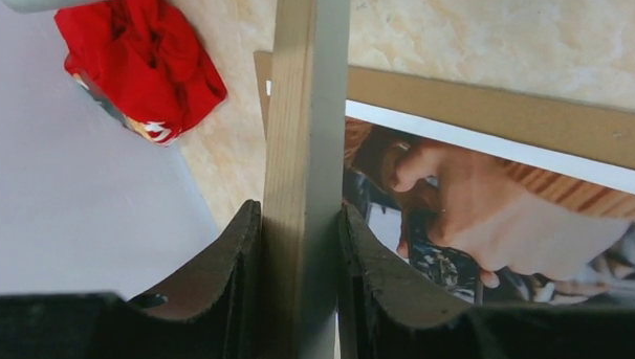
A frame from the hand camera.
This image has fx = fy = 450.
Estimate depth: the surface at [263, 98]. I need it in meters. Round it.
about 0.48m
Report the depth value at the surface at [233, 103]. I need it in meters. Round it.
about 0.52m
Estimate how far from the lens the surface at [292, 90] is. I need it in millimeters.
about 127mm
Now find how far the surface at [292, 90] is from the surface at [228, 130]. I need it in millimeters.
about 436mm
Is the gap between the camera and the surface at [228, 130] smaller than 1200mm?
yes
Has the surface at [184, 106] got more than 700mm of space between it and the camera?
no
